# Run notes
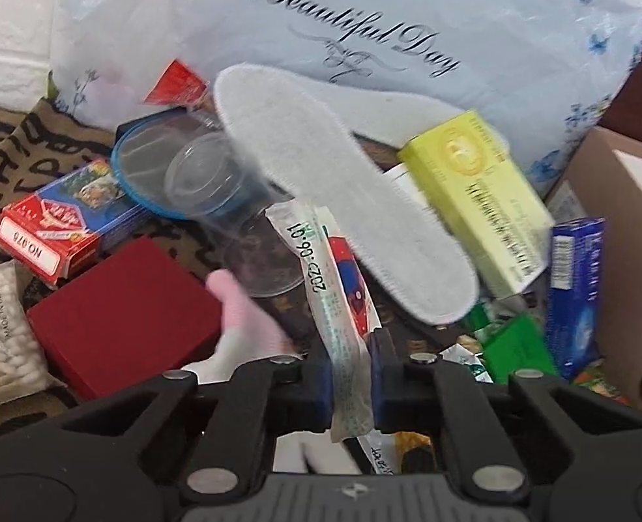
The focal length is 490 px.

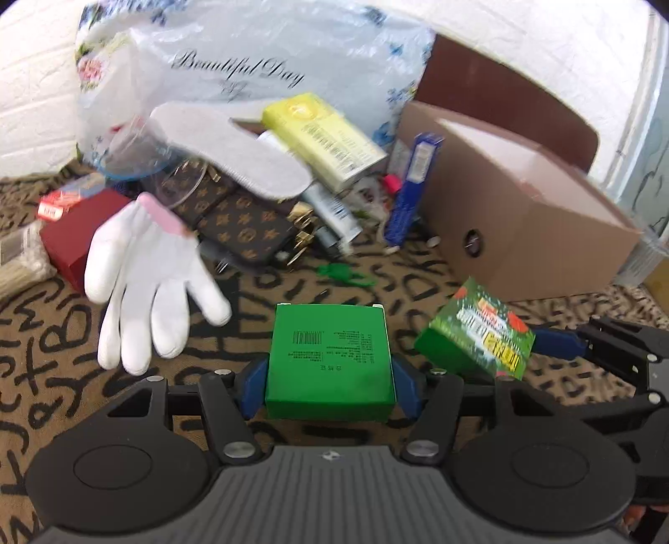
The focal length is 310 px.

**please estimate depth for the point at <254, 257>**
218mm

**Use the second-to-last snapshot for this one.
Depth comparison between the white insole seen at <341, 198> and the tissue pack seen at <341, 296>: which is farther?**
the white insole

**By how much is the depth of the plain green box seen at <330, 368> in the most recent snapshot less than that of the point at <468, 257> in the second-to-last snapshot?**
164mm

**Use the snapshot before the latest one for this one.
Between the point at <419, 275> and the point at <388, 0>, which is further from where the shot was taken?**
the point at <388, 0>

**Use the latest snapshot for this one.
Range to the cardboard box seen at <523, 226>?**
203mm

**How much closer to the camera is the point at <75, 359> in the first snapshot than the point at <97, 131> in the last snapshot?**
116mm

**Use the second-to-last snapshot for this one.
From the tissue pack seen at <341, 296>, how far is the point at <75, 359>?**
133mm

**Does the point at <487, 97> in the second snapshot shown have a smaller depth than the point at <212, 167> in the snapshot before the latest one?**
no

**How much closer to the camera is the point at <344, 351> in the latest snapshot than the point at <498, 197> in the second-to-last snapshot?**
161mm

